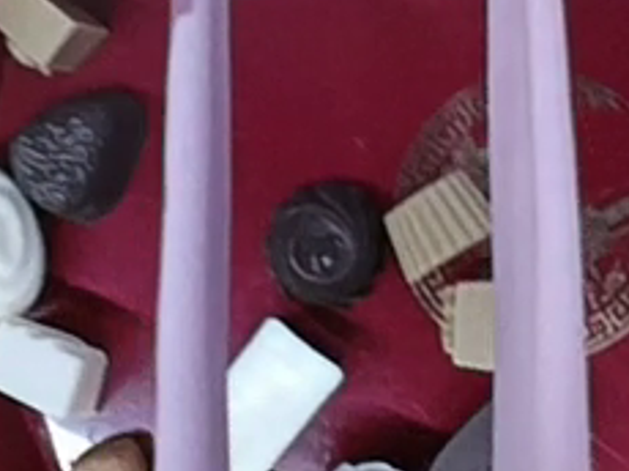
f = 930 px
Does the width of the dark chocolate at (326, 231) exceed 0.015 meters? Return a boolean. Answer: True
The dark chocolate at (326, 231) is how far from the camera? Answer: The distance from the camera to the dark chocolate at (326, 231) is 20.5 centimeters.
